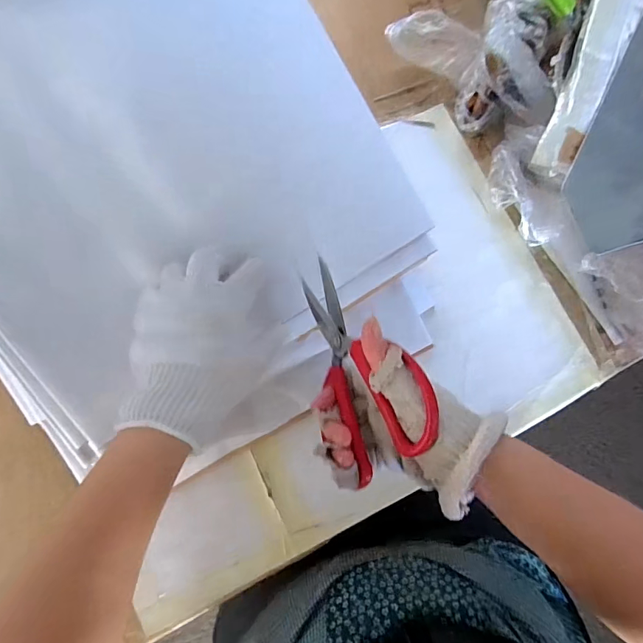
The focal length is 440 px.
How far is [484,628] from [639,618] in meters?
0.121

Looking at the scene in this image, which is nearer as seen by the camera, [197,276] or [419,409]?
[419,409]

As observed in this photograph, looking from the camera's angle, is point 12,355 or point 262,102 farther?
point 262,102

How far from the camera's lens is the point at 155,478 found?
284mm

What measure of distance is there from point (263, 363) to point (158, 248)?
13.2 centimetres

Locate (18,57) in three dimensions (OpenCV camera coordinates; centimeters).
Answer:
(-22.6, -19.6, 36.1)

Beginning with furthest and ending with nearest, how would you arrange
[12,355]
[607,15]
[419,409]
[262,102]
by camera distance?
[607,15], [262,102], [12,355], [419,409]

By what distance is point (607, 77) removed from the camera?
1.410 ft

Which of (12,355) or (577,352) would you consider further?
(577,352)

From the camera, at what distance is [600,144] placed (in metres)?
0.415

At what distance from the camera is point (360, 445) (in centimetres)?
31.5

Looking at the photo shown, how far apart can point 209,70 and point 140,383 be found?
0.260m

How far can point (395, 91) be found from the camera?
0.525 m

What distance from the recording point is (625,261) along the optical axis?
418 mm

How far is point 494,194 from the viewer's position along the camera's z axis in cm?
47.6

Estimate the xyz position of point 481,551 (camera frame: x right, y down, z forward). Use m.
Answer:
(0.171, 0.244, 0.434)

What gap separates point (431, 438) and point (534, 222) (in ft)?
1.091

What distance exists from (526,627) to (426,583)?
9.5cm

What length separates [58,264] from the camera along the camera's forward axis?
0.362m

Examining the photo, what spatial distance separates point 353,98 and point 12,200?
283 mm

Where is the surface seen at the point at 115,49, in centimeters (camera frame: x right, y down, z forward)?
(-16.1, -21.3, 37.7)

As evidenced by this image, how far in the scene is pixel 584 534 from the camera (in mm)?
258

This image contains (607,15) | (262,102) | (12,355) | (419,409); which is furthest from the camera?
(607,15)
